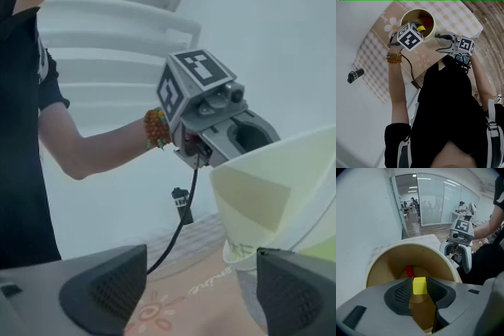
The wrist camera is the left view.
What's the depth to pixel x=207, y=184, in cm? I'd estimate 94.5 centimeters.
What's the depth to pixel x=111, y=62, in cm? I'd estimate 102.9 centimeters.
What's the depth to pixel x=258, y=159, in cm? I'd estimate 9.9 centimeters.
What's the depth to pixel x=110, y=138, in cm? I'd estimate 31.1 centimeters.
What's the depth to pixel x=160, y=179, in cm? I'd estimate 108.3 centimeters.
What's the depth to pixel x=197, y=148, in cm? I'd estimate 20.6 centimeters.
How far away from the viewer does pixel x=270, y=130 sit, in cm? 17.5 centimeters, roughly.
